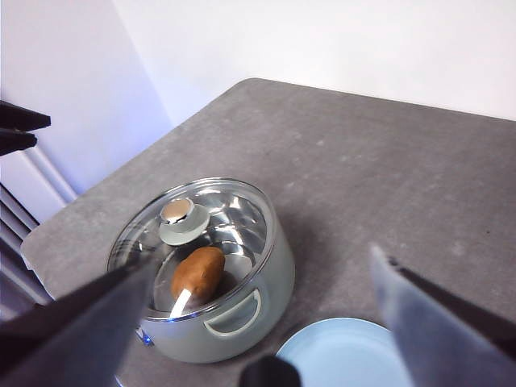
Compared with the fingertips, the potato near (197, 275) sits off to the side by 8.9 centimetres left.
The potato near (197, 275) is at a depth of 49.3 centimetres.
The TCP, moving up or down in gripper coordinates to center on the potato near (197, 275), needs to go 21.1 centimetres down.
